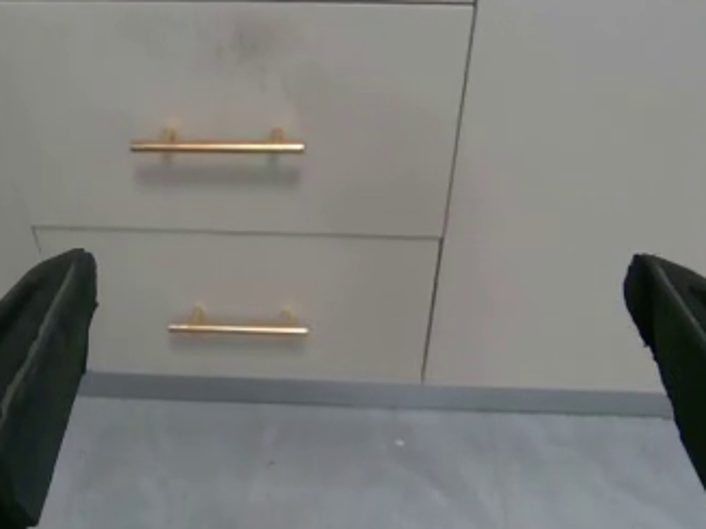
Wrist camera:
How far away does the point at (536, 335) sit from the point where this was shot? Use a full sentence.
Measured from the camera, the point at (536, 335) is 77.4 cm away.

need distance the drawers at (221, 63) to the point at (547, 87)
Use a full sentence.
The drawers at (221, 63) and the point at (547, 87) sit about 26.7 cm from each other.

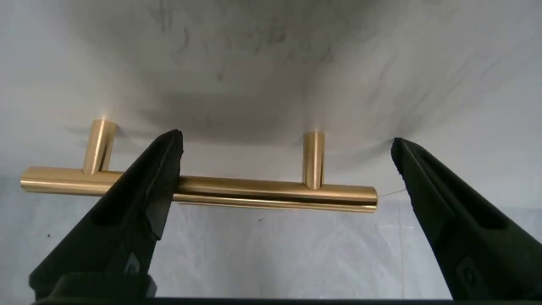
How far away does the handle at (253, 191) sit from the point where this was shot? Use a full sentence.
Measured from the camera, the handle at (253, 191) is 13.8 cm away.

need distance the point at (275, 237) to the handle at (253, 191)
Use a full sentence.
The point at (275, 237) and the handle at (253, 191) sit about 43.0 cm from each other.

